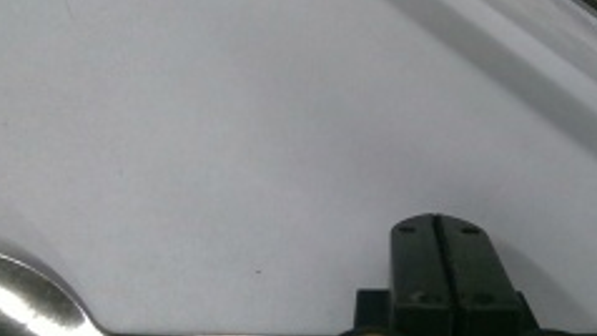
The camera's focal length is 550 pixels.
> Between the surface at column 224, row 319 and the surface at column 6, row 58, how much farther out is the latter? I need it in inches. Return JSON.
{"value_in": 1.1}
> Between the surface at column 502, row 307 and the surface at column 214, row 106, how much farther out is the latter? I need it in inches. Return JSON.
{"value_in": 2.3}
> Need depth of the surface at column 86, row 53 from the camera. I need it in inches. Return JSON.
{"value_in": 5.4}
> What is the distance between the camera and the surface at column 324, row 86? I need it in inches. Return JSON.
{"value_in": 5.0}
